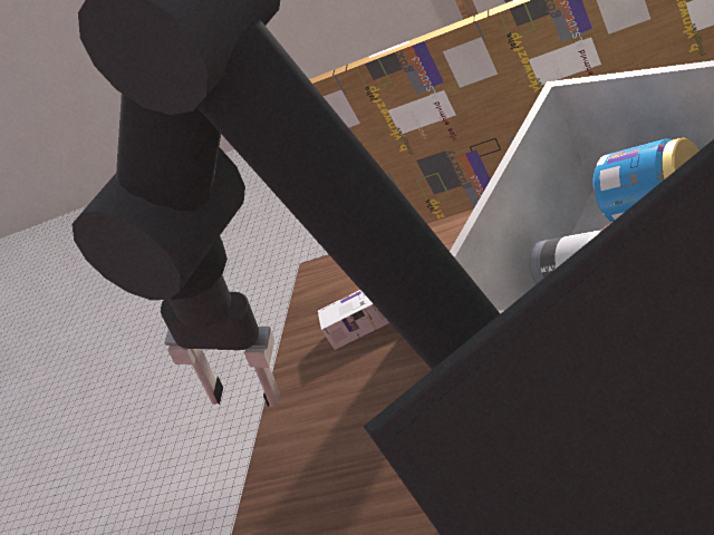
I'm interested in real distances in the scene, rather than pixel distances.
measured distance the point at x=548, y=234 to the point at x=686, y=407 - 71.4 cm
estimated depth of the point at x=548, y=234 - 119.1 cm
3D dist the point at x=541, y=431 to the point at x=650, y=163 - 69.0 cm
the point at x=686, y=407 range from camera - 48.9 cm
